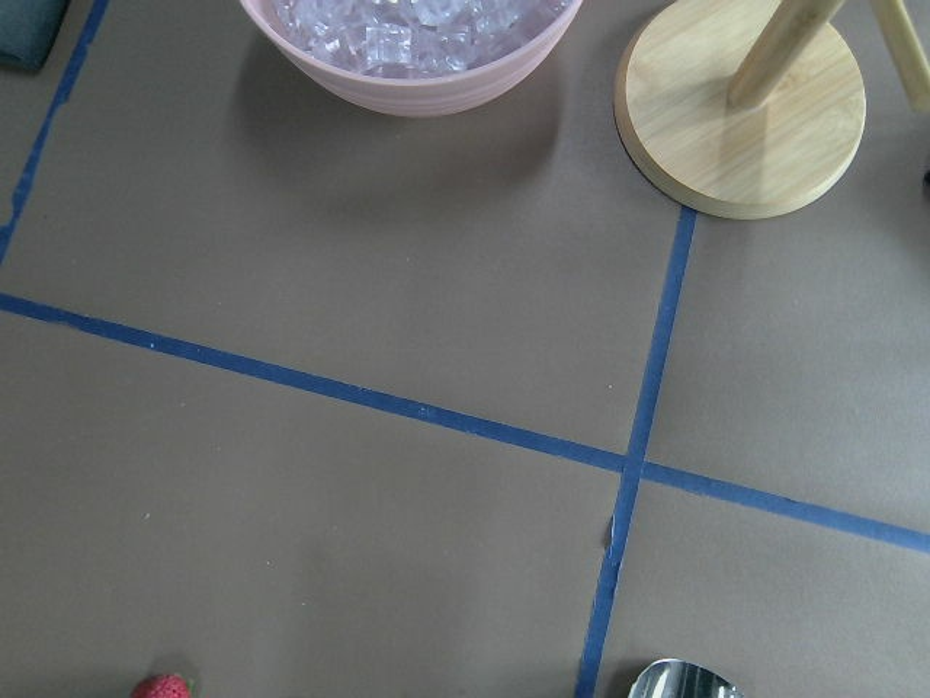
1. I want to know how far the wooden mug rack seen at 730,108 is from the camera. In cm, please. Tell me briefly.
About 40 cm from the camera.
